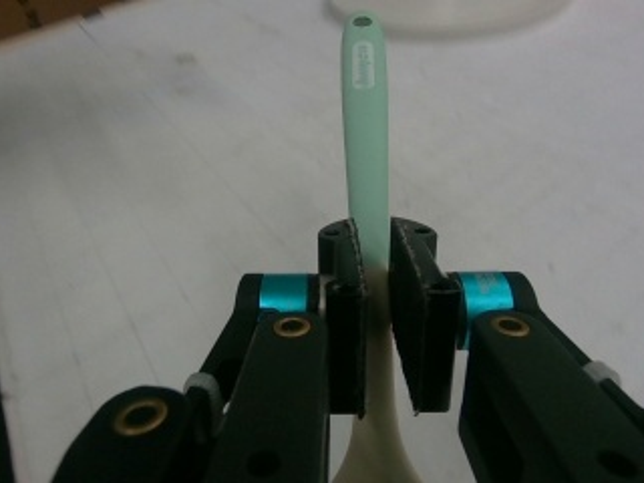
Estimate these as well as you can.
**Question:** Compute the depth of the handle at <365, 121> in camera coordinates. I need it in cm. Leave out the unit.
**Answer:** 9.9

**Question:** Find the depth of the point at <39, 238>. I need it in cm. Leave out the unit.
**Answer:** 22.5

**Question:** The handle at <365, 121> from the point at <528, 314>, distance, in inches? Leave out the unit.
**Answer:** 2.1

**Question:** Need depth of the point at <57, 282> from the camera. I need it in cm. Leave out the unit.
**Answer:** 20.2

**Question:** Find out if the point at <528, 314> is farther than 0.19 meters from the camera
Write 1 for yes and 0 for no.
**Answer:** 0

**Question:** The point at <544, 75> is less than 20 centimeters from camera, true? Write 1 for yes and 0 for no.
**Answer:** 0

